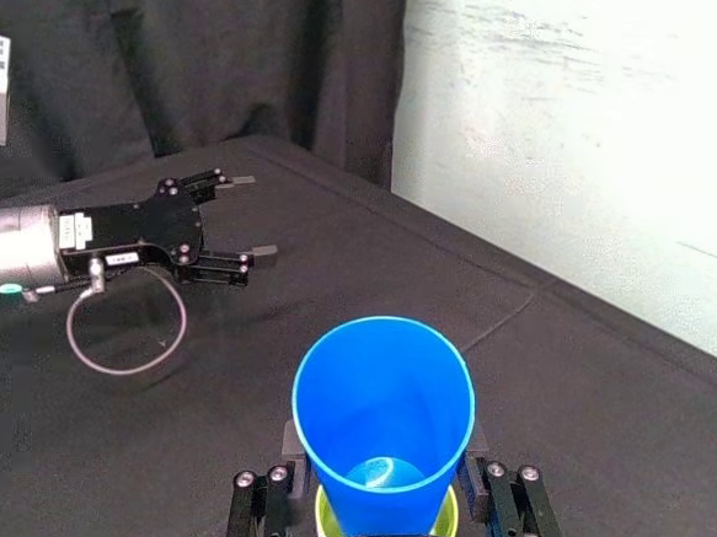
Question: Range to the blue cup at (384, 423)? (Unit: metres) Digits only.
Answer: 0.200

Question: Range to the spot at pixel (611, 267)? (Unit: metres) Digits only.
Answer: 0.739

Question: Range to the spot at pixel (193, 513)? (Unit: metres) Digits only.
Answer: 0.303

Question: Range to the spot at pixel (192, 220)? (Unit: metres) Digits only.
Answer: 0.363

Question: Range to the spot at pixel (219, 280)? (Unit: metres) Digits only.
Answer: 0.360

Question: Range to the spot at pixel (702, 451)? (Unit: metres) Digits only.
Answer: 0.340

